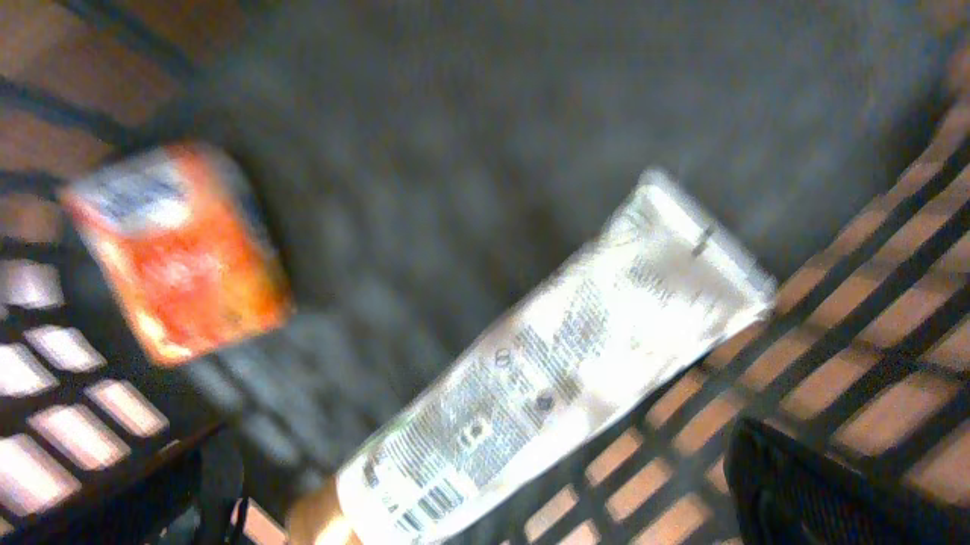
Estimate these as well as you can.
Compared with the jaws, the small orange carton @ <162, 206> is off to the left.
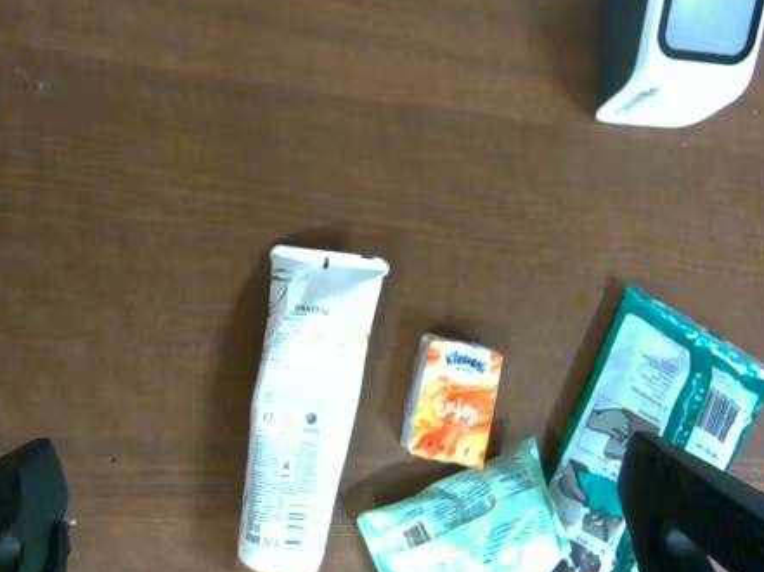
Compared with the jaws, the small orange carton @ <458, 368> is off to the right.
